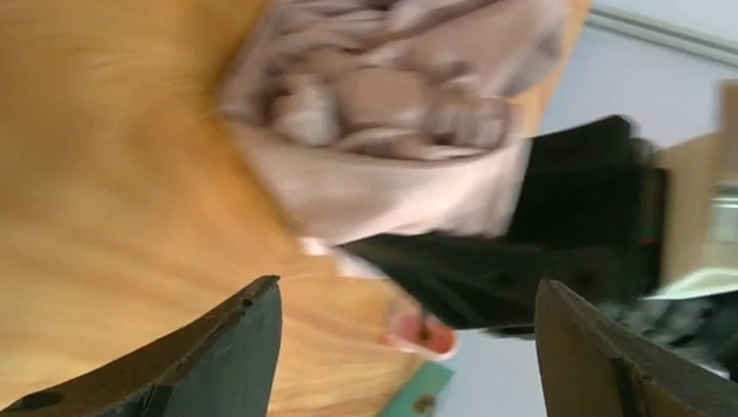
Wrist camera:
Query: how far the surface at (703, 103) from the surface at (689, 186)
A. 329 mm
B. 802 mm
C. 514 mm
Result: B.
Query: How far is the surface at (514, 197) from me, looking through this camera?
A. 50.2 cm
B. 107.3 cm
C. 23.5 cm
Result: C.
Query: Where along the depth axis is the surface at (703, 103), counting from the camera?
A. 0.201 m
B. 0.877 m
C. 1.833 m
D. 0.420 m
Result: B.
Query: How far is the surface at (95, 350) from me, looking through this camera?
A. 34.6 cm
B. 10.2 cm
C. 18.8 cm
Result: C.
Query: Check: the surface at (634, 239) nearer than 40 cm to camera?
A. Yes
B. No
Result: A.
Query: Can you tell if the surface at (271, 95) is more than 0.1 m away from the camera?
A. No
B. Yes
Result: B.
